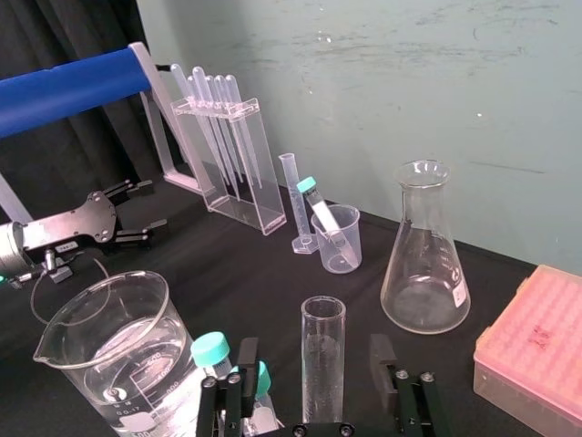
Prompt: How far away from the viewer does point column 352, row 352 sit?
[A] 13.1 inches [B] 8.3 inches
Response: A

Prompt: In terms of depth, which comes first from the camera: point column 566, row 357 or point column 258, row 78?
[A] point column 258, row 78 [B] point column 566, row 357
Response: B

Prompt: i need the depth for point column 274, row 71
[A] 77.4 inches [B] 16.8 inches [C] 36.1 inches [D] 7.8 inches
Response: C

